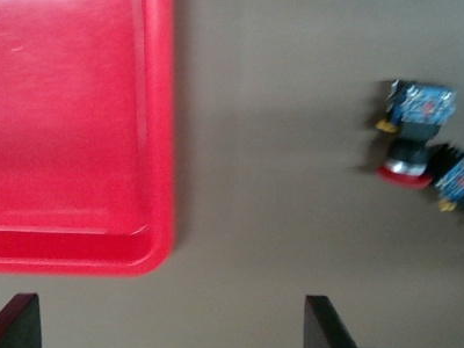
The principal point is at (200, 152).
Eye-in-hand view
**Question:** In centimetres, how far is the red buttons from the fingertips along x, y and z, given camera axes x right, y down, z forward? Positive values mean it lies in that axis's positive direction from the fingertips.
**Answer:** 16.2, -7.8, 15.7

